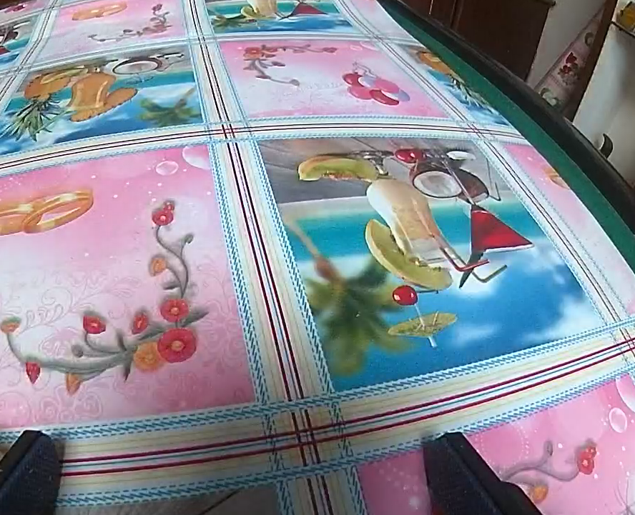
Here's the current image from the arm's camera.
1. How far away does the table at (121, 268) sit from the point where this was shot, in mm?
around 141 mm
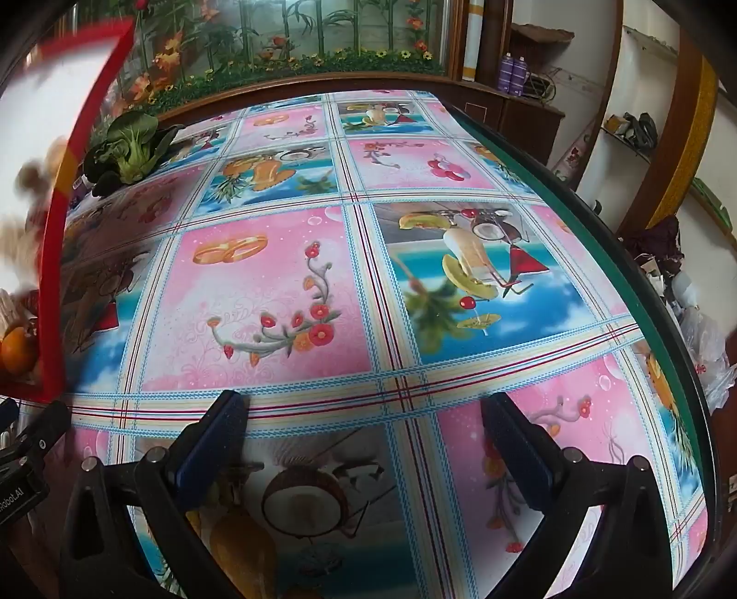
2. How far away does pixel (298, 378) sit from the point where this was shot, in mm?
around 119 mm
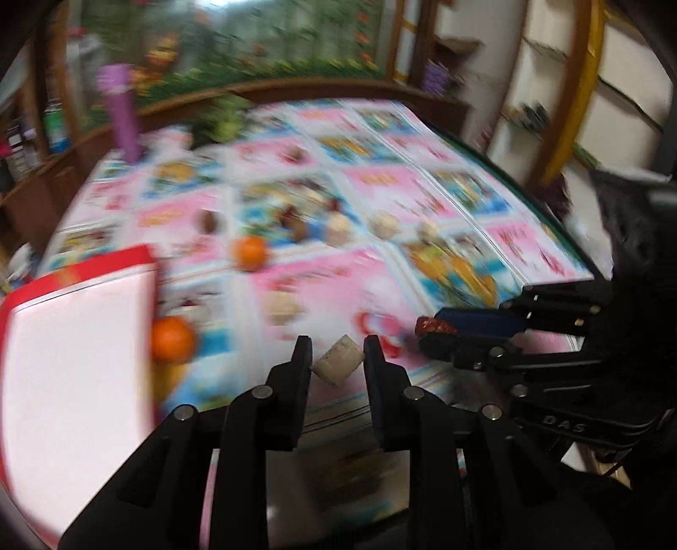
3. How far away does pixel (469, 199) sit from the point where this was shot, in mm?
around 342 mm
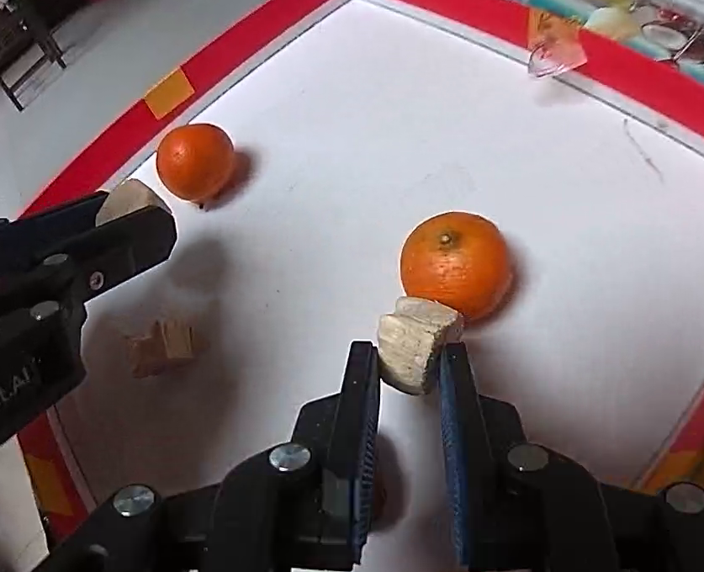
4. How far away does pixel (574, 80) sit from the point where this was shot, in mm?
around 187 mm
